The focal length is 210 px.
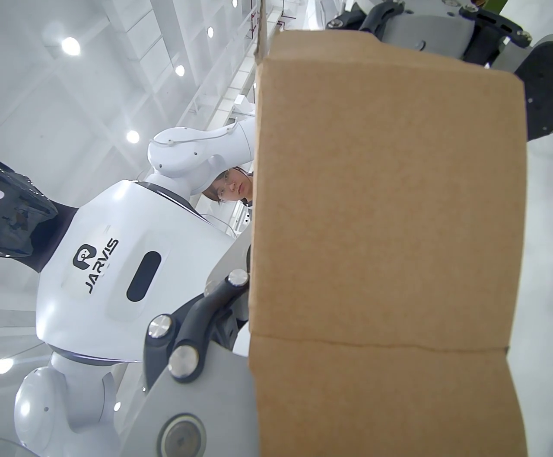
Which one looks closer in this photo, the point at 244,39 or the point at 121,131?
the point at 121,131

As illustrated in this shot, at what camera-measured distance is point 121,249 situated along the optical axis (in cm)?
27.0

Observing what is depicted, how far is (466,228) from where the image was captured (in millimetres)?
51

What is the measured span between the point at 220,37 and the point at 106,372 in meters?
6.772

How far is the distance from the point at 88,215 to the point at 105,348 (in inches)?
7.67

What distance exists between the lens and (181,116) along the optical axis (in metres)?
4.807

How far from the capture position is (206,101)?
17.053 feet

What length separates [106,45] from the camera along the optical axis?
3262 mm

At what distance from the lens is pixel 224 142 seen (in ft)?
1.369

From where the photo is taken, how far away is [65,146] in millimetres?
3130

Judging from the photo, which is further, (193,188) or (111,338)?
(193,188)

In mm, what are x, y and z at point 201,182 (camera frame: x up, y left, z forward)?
(80, 151, 457)

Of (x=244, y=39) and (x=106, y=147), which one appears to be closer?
(x=106, y=147)

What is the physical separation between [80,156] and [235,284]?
15.366 ft

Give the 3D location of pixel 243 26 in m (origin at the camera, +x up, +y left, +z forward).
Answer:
(5.372, 0.693, 5.493)

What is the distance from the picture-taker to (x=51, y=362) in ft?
0.952

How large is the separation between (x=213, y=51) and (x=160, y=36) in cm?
151.9

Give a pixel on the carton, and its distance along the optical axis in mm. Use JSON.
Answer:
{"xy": [384, 194], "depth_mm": 52}
